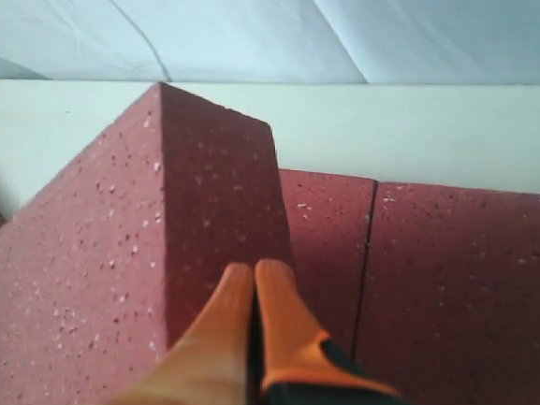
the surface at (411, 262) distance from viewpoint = 0.258 m
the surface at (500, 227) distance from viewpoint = 0.241 m
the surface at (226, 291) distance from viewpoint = 0.098 m
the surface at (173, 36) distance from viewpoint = 0.396 m
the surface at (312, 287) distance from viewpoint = 0.281 m
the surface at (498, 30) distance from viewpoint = 0.267 m
